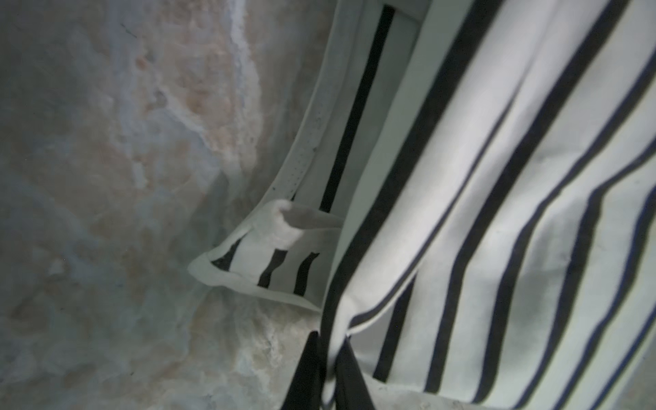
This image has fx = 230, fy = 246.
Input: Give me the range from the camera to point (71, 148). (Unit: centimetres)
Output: 10 cm
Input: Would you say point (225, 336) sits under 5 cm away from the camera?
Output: Nope
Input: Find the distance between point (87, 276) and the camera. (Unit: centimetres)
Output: 10 cm
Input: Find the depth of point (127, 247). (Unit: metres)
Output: 0.10 m
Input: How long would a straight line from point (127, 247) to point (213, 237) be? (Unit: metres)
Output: 0.04 m
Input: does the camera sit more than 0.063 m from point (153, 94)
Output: Yep
